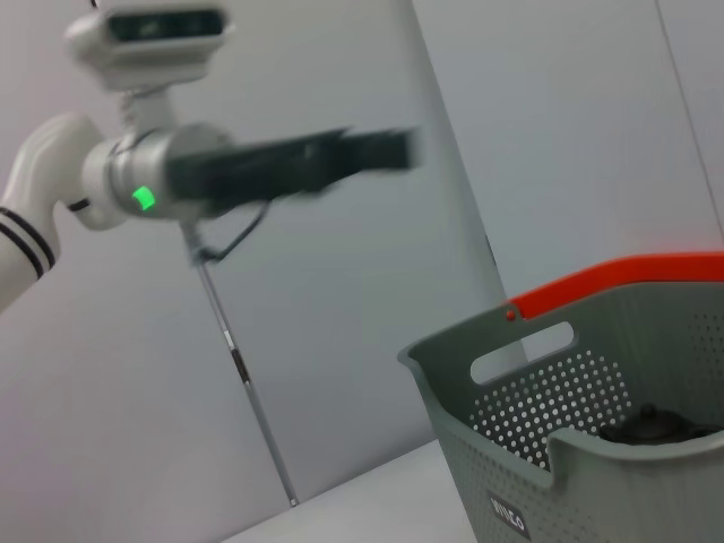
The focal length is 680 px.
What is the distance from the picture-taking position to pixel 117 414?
2.631ft

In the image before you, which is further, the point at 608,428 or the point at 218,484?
the point at 218,484

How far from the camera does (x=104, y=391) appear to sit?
0.798 metres

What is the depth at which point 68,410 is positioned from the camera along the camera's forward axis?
790 mm

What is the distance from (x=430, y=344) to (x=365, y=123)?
1.182 feet

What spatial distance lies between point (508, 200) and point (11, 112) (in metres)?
0.571

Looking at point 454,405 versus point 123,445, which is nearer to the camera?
point 454,405

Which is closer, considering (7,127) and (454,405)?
(454,405)

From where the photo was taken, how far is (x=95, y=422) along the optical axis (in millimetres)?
797

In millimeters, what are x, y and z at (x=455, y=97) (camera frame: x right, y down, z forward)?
(108, -222, 862)

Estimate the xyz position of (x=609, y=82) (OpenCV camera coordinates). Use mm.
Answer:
(215, -173, 620)

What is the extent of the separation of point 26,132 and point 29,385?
0.280 metres

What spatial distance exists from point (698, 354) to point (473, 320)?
0.197 meters

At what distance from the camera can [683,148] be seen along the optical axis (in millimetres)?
567

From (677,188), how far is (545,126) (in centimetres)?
17.7

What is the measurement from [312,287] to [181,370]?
0.605 feet

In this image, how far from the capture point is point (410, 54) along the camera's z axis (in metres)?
0.875

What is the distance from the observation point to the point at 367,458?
0.876m

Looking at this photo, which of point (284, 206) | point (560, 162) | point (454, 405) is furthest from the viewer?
point (284, 206)

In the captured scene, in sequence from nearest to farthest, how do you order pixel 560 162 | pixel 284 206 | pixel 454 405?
pixel 454 405, pixel 560 162, pixel 284 206

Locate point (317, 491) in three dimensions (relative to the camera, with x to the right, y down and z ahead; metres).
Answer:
(-0.065, 0.271, 0.858)

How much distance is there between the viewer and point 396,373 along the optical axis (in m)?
0.887

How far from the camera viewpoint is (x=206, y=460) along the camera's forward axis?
0.828 meters
